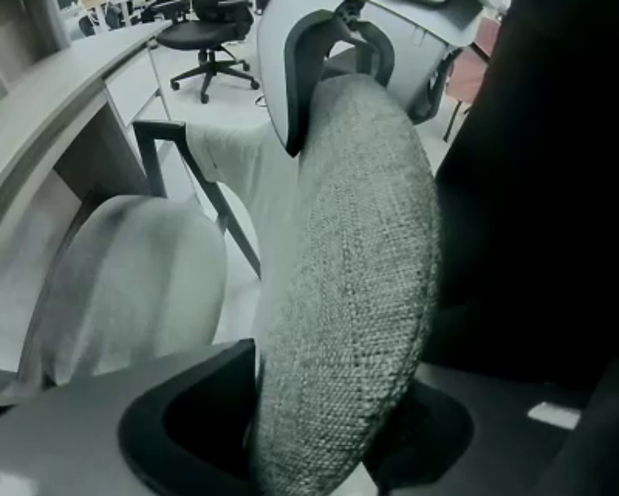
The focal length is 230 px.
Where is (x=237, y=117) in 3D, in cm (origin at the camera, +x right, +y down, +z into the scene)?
(-46.3, -85.7, 134.6)

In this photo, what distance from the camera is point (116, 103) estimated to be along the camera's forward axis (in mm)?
366

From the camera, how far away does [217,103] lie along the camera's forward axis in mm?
1397

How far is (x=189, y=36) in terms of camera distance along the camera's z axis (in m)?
1.015

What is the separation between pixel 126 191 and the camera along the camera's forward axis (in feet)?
1.938

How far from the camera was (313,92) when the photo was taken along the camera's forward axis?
0.139 m

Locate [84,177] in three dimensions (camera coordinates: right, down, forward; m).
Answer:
(-0.703, -0.213, 0.525)

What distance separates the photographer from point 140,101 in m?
0.448

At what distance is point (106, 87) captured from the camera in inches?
12.54

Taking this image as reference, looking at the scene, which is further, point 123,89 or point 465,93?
point 465,93

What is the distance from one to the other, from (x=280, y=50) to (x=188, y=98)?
6.033 feet

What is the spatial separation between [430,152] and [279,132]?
180.4 centimetres

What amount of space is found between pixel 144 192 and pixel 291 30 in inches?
27.64

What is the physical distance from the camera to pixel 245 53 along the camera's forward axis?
6.064 feet

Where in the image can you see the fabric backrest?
(345,254)

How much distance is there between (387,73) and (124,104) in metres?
0.601

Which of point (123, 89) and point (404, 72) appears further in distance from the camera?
point (123, 89)
